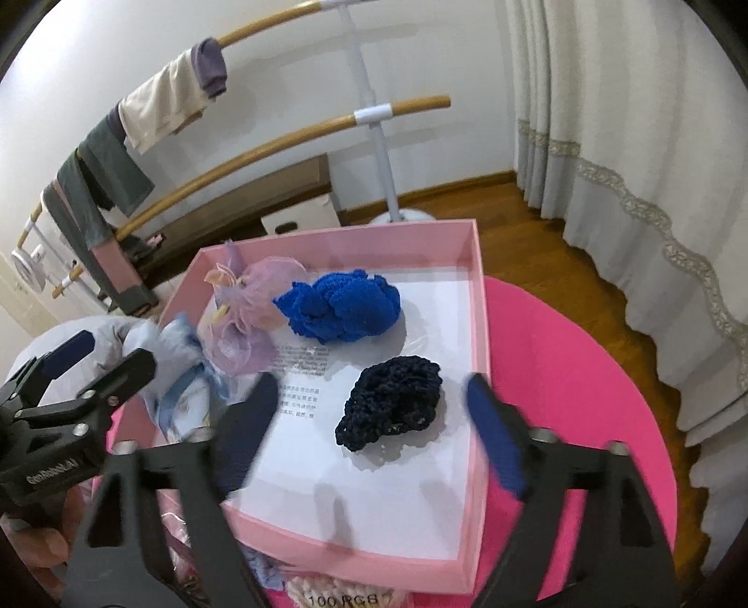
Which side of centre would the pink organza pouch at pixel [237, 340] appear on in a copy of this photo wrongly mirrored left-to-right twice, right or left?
left
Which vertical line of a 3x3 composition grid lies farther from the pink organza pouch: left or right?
right
